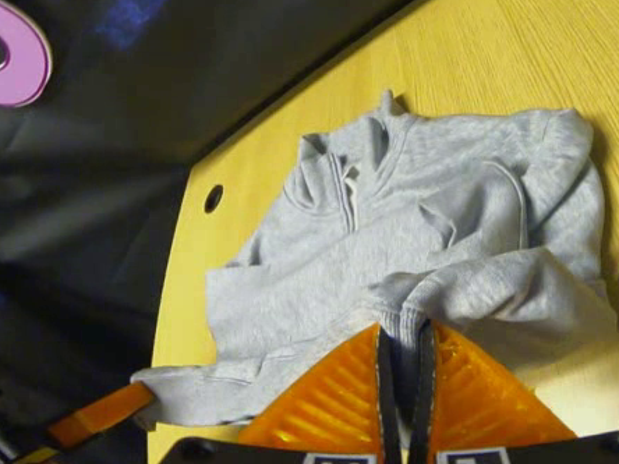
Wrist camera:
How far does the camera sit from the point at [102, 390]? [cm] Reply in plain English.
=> The camera sees the point at [102, 390] at a depth of 99.7 cm.
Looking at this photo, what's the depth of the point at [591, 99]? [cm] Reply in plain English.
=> From where the picture was taken, the point at [591, 99] is about 27.4 cm away.
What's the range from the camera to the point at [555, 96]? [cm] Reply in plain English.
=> The image puts the point at [555, 96] at a depth of 30.2 cm.
